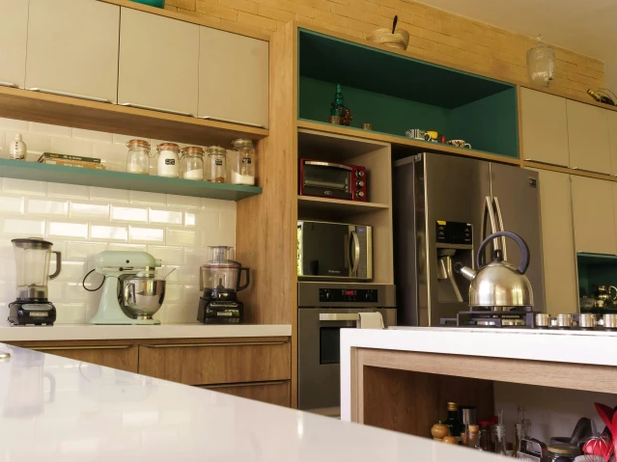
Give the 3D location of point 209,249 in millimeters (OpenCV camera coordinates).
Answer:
(-535, 99, 3515)

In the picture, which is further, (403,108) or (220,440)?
(403,108)

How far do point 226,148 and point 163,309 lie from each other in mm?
945

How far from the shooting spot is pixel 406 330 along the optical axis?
168 centimetres

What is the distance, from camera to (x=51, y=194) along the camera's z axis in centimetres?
311

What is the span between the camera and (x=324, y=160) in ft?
12.5

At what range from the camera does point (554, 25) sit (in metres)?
5.07

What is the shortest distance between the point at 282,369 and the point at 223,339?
1.14ft

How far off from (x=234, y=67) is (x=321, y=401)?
67.8 inches

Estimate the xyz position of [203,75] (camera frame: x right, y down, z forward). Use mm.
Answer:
(-520, -767, 3224)

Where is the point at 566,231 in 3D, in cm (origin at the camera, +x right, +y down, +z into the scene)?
(165, 1, 427)

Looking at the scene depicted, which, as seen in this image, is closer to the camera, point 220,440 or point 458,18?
point 220,440

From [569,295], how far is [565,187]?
0.70 m

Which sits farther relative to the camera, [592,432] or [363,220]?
[363,220]

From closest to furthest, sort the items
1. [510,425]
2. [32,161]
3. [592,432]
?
[592,432]
[510,425]
[32,161]

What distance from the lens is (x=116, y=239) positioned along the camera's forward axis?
3.25 meters

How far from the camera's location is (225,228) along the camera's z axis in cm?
360

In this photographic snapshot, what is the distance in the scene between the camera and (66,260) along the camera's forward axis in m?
3.10

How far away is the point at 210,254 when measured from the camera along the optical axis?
11.5ft

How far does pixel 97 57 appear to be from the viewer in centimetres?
295

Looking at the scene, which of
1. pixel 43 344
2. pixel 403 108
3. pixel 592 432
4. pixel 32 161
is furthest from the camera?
pixel 403 108

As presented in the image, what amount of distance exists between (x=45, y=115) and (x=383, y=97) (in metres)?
2.22

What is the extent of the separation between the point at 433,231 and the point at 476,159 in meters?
0.65
